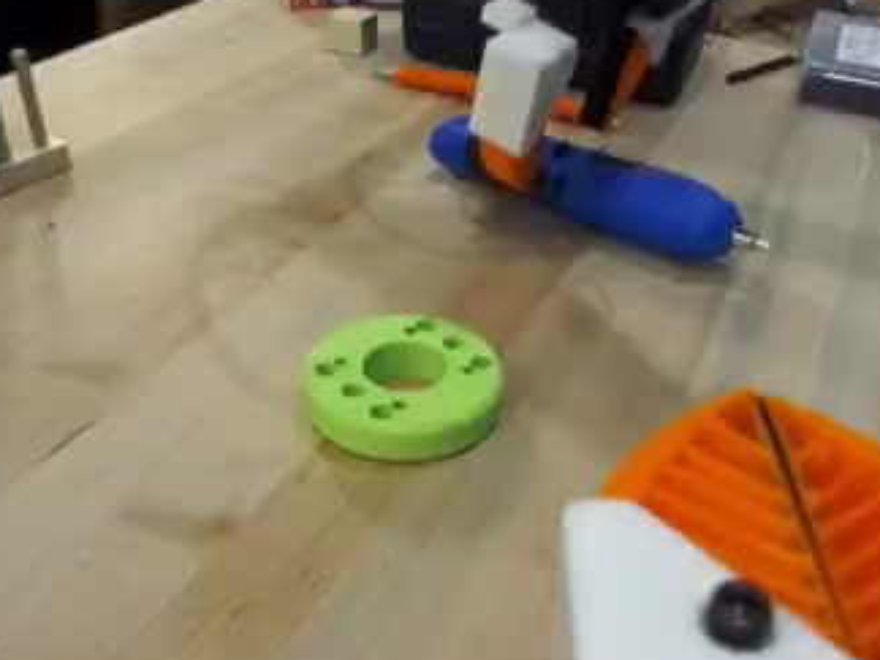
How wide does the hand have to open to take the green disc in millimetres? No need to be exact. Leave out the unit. 84
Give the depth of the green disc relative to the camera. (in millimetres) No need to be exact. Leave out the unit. 457
